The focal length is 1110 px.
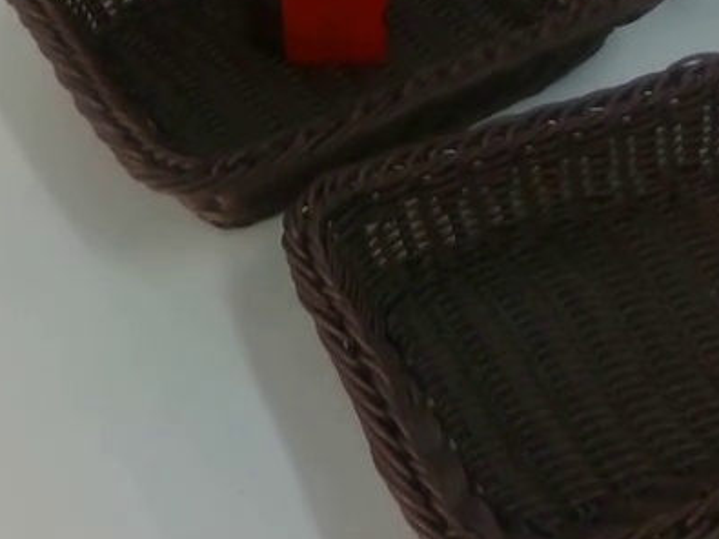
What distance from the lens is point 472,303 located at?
0.480 metres

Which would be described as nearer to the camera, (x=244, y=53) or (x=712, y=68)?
(x=712, y=68)

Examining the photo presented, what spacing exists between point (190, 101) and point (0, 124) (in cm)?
9.7

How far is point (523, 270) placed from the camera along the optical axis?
19.36 inches

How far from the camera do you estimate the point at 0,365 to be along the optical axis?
0.471 meters

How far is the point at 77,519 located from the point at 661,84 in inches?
11.98

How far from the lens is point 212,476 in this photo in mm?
443

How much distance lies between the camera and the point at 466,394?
0.453 m

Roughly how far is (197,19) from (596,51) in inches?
8.15

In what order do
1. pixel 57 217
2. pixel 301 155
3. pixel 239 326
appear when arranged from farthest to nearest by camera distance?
1. pixel 57 217
2. pixel 239 326
3. pixel 301 155

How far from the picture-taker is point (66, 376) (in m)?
0.468

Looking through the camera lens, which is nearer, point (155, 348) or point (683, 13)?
point (155, 348)

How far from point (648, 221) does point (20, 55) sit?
0.326 metres

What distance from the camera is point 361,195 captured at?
457 mm

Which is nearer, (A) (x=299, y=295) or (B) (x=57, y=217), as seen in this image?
(A) (x=299, y=295)

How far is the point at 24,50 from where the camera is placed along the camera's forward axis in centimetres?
58.3

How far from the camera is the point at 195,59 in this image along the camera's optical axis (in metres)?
0.557

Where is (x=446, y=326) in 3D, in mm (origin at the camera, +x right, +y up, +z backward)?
(37, -24, -472)

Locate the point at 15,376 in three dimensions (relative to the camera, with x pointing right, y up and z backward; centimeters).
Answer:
(-14.5, -4.5, -46.7)

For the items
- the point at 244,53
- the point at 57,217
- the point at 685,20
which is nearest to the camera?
the point at 57,217

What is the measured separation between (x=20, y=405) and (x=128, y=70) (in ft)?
0.596

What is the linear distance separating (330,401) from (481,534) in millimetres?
117

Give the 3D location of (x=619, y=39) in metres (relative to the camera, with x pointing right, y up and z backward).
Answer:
(0.136, 0.121, -0.600)
